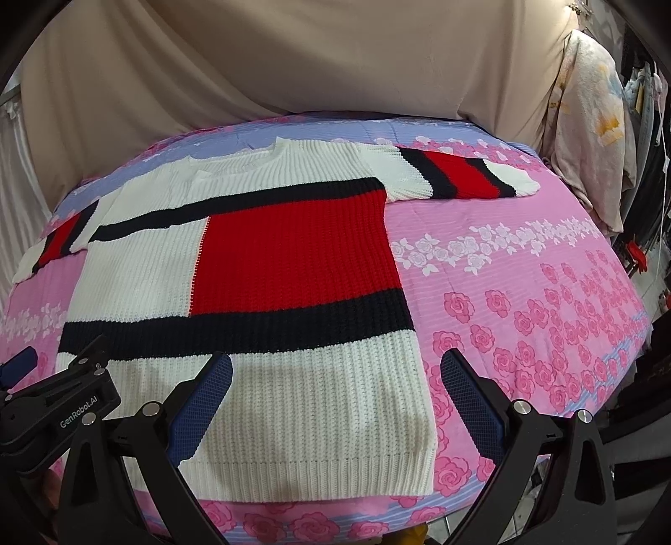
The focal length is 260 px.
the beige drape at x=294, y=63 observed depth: 42.4 centimetres.
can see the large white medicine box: False.
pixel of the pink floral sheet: x=524, y=285
